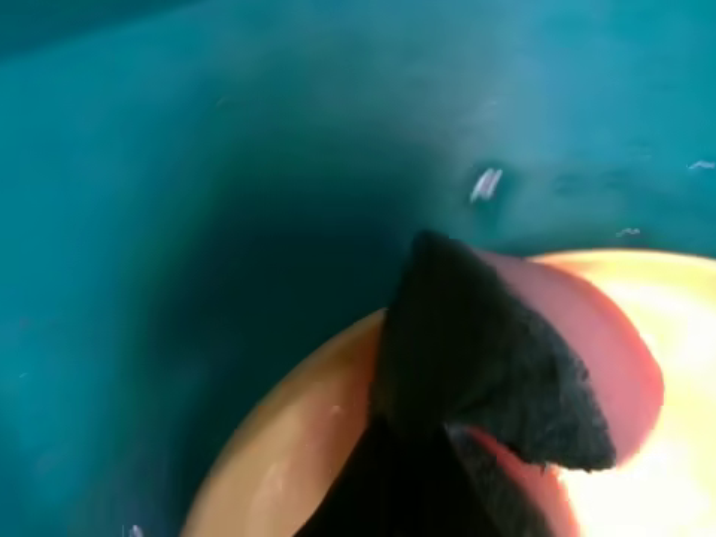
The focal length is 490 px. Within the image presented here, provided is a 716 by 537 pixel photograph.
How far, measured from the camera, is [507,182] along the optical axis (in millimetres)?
110

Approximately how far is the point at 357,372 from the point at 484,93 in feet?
0.23

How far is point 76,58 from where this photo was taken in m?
0.11

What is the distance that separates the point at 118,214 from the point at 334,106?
0.183 feet

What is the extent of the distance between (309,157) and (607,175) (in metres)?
0.07

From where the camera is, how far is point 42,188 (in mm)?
117

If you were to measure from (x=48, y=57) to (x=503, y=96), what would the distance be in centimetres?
10.1

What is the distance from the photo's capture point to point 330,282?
117 millimetres

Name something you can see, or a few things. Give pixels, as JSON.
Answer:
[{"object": "sponge", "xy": [491, 358]}]

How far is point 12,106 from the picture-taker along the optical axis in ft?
0.38

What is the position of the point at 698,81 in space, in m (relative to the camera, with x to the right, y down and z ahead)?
(0.078, -0.043, 0.104)

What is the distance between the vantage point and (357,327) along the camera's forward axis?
0.383 ft

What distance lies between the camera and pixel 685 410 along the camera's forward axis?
0.358 ft

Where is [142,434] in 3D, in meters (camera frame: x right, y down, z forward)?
(-0.054, 0.042, 0.126)

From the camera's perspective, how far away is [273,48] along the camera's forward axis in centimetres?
10.9
